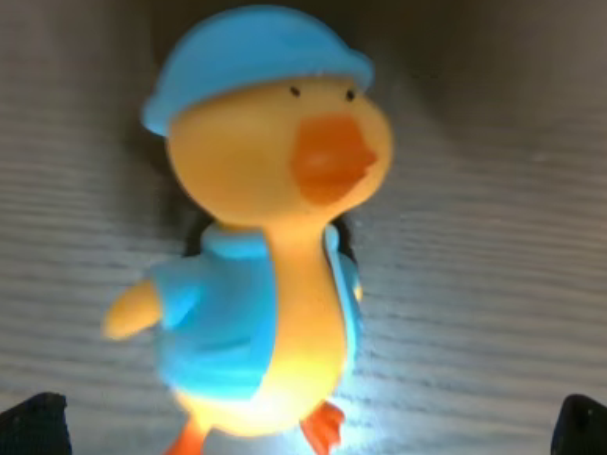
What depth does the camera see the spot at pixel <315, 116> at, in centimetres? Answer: approximately 10.3 centimetres
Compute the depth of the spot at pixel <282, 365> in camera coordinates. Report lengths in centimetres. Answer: approximately 11.3 centimetres
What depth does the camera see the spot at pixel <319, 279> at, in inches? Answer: approximately 4.7 inches
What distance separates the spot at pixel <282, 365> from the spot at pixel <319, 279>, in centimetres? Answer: approximately 2.2 centimetres
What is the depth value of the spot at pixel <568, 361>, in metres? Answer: approximately 0.175 metres
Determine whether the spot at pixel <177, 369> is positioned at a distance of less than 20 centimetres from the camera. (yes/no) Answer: yes
